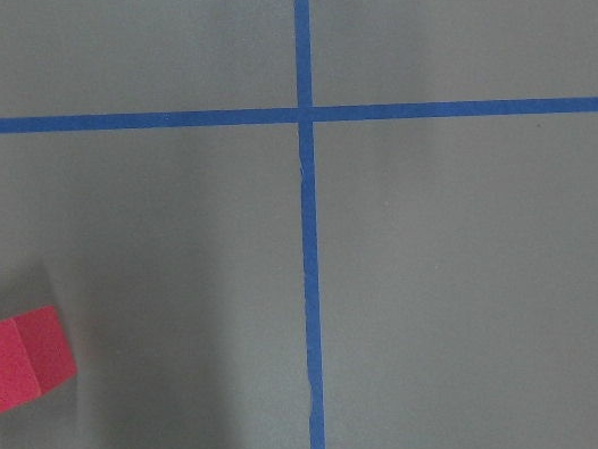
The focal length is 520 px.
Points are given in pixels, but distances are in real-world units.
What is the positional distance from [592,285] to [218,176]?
26.8 centimetres

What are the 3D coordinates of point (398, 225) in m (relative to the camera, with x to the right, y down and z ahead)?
(0.068, 0.001, 0.355)

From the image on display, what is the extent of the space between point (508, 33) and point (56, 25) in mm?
300

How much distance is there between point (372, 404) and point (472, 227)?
0.139m

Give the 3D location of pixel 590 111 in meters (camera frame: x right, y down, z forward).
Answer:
(0.199, -0.077, 0.354)

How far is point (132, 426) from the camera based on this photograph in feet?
1.169

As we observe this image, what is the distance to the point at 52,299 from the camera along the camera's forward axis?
35.3cm

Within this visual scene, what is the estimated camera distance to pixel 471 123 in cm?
35.3

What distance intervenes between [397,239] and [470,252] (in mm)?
51

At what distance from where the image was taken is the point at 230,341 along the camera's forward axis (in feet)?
1.166

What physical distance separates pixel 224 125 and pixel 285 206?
0.067 metres

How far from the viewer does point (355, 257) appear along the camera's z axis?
1.165ft

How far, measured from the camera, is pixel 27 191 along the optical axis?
349 mm

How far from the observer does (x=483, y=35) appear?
351mm

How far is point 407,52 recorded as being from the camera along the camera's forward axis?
13.79 inches

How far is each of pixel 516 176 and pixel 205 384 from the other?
25.5 centimetres

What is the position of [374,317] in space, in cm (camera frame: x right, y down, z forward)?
(5.2, 6.4, 35.7)

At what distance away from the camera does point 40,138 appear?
34.8 cm
